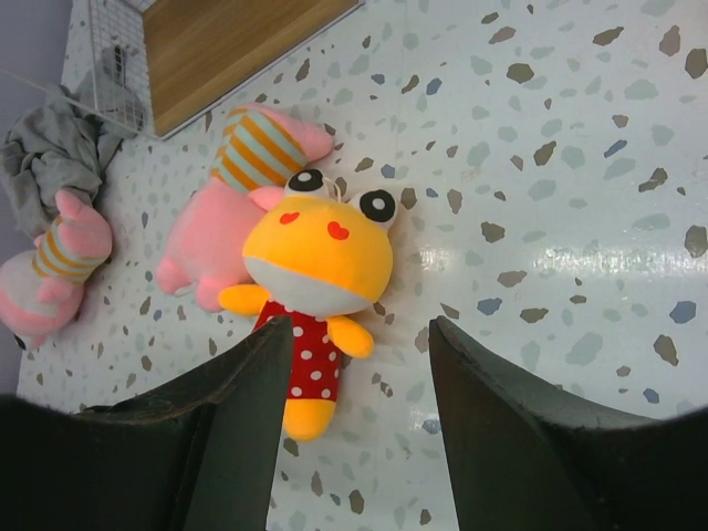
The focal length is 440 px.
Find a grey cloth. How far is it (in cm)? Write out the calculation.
Pixel: (60, 146)
Opposite edges: (11, 206), (125, 87)
Apparent size = sqrt((125 - 11)^2 + (206 - 87)^2) = 165 px
True size: about 20.9 cm
Depth = focal length * true size / apparent size = 440 * 20.9 / 165 = 55.7 cm
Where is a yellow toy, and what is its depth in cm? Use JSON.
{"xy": [318, 254], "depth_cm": 30.8}
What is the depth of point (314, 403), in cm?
33.8
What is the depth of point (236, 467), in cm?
8.5
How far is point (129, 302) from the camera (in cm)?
53.2
